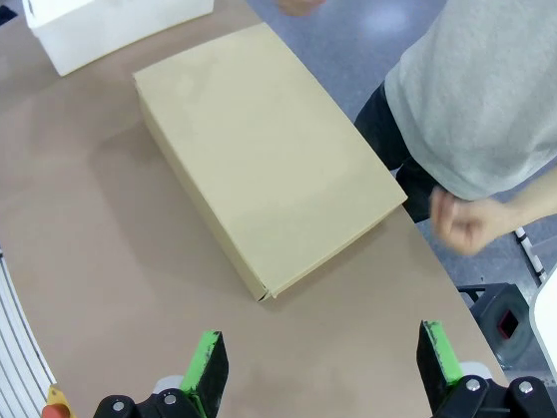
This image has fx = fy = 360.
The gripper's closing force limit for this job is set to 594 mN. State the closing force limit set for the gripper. The closing force limit is 594 mN.
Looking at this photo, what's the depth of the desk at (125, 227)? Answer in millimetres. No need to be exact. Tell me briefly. About 479 millimeters from the camera.
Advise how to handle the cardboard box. Grip opposite sides gently, without crushing it.
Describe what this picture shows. A closed cardboard box sits on a brown tabletop in front of two green-tipped black gripper fingers, with a person in a grey top standing beside the table.
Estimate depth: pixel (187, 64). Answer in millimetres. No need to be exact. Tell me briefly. Somewhere near 441 millimeters.
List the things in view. A cardboard box, a white container, a brown tabletop, a person in a grey top, and black gripper fingers with green tips.
